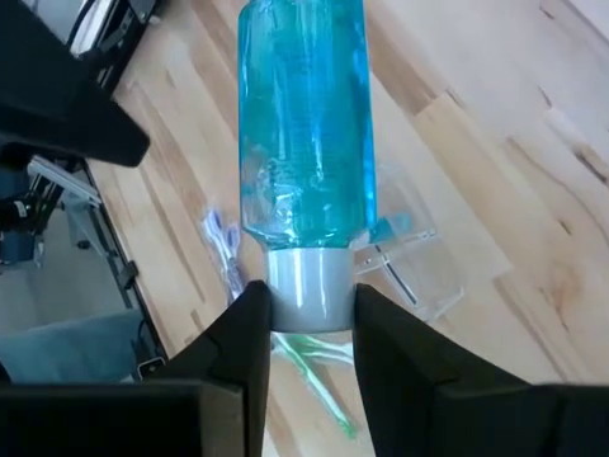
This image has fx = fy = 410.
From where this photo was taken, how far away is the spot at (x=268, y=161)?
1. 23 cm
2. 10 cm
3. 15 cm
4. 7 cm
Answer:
2.
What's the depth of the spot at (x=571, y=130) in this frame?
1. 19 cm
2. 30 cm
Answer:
2.
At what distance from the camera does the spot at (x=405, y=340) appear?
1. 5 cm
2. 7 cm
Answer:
2.
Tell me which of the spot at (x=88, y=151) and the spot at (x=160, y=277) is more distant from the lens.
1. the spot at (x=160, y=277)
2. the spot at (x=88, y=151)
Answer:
1.
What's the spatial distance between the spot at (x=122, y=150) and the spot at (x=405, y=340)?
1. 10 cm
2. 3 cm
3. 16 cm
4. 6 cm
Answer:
1.
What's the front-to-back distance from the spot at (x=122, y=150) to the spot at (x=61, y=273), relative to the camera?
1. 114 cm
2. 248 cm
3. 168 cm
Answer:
2.
